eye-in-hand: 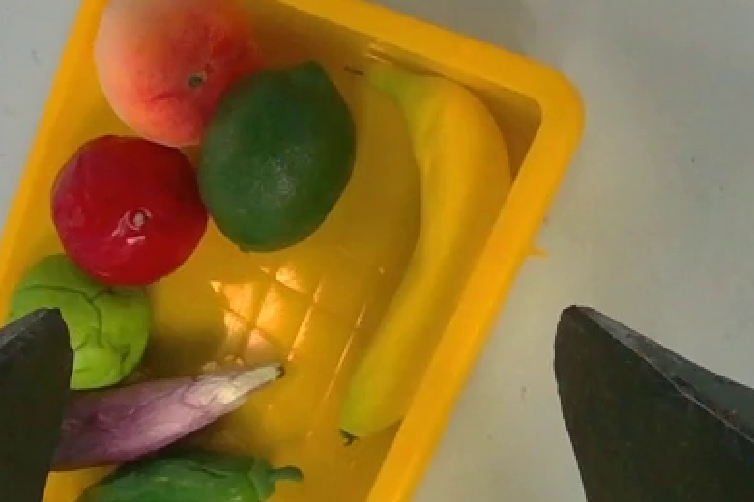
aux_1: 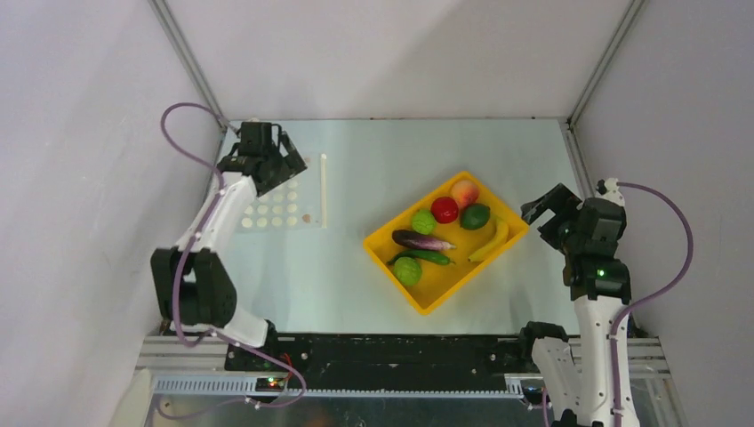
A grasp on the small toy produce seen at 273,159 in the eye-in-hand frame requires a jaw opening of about 7.2 cm.
